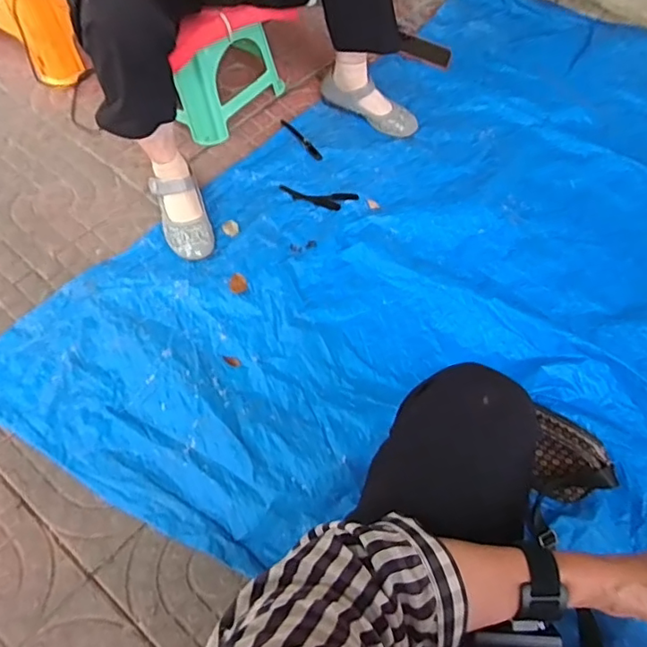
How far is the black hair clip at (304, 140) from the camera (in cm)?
118.7
